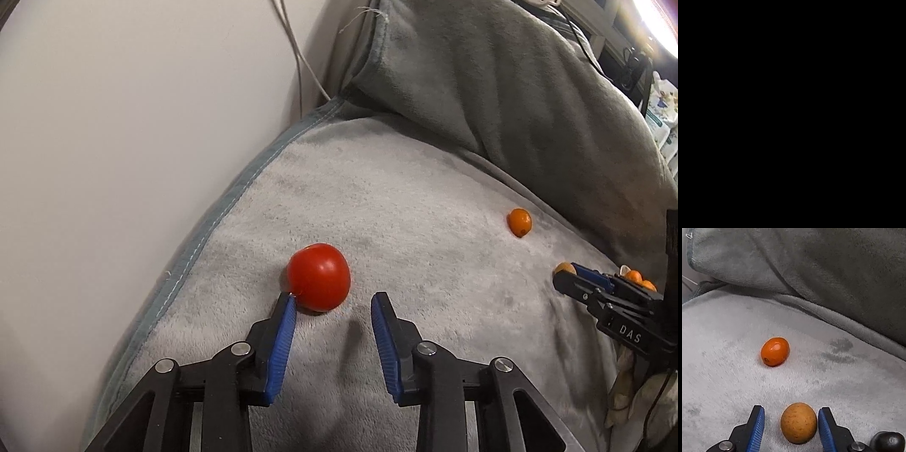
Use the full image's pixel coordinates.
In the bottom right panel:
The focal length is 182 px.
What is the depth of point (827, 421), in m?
0.101
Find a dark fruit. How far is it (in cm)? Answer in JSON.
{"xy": [888, 443], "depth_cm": 9.2}
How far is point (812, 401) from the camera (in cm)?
14.0
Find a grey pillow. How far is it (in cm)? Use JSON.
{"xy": [847, 253], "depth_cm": 12.9}
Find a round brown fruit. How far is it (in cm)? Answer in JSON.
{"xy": [798, 423], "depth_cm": 11.2}
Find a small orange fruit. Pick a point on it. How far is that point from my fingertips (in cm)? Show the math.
Where the fingertips would meet: at (790, 415), depth ≈ 12.9 cm
Small orange fruit: at (775, 351), depth ≈ 16.0 cm
Ahead = object depth - fingertip depth = 16.0 - 12.9 = 3.1 cm
Right of the fingertips ≈ -1.3 cm
Down from the fingertips ≈ -4.9 cm
Straight-line distance = √(ahead² + right² + down²) = √(3.1² + (-1.3)² + (-4.9)²) = 5.9 cm
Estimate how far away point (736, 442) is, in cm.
8.2
